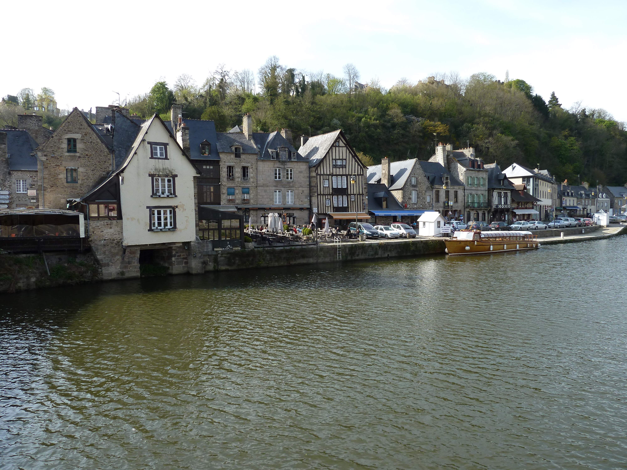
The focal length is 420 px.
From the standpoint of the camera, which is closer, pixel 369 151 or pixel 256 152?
pixel 256 152

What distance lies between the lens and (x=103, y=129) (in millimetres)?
28078

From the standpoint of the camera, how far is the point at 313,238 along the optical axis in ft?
97.7

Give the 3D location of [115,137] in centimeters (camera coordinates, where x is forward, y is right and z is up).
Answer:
(2497, -1178, 579)

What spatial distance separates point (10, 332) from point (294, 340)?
9.56 meters

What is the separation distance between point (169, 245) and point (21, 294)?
7.04 metres

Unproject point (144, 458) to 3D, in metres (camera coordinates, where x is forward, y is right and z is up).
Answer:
(7.18, -2.89, -3.84)

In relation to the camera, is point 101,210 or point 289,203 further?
point 289,203

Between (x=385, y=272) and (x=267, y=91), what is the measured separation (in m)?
41.9

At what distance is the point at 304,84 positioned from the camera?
210ft

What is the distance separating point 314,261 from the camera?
27578 millimetres

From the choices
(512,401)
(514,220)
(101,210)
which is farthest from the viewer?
(514,220)

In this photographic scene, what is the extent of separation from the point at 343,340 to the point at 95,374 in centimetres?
682

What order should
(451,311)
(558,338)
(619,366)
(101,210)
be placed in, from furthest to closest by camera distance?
(101,210), (451,311), (558,338), (619,366)

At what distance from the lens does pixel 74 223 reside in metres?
21.0

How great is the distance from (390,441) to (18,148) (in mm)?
33554

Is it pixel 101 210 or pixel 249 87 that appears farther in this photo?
pixel 249 87

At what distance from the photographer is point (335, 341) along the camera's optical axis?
503 inches

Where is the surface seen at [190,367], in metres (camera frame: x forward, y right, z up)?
(10.97, -3.23, -3.47)

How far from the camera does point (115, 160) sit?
24.3 m

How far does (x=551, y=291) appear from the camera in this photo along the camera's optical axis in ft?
64.1

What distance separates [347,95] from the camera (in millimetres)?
65688

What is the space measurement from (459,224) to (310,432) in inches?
1516
